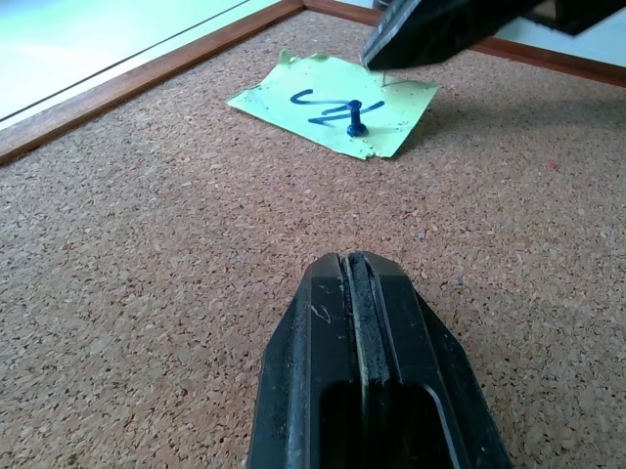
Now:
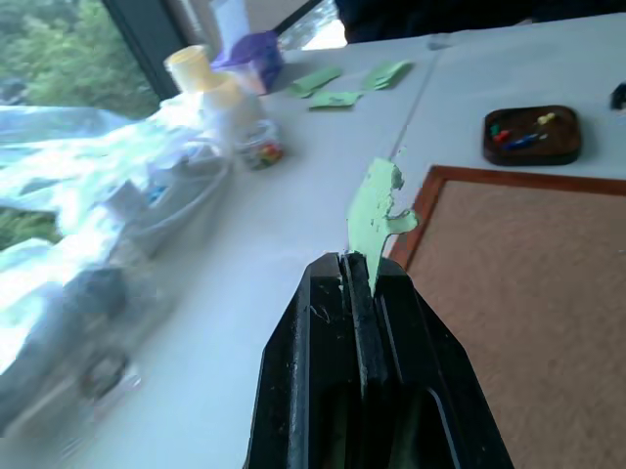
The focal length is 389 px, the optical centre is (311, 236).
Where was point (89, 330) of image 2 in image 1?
out of view
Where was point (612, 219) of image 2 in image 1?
[497, 80]
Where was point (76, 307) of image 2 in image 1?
out of view
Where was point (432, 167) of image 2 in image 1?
out of view
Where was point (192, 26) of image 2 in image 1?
out of view
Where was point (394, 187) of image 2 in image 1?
moved
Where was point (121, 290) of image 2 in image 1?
out of view
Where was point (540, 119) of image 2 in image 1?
out of view
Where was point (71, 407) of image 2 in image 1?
out of view
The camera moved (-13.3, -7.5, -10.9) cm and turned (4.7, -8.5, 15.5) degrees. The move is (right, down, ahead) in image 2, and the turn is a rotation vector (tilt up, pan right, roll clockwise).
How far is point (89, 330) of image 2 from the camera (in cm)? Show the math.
In image 1: out of view, so can't triangulate
Depth ≈ 31.0 cm
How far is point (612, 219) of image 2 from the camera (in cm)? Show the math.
In image 1: (497, 80)
Lens distortion: small
Without the rotation = (497, 80) rotated by (-4.7, 8.5, -15.5) degrees = (517, 52)
Shift in y = 52 − 219 = -167 px
Pixels from centre = 52 − 236 = -184 px
Depth = (focal length × move down − pixels from centre × move ahead) ÷ shift = (389 × (-7.5) − (-184) × (-10.9)) ÷ (-167) = (-2917.5 − 2005.6) ÷ (-167) = -4923.1 ÷ (-167) = 29.5 cm
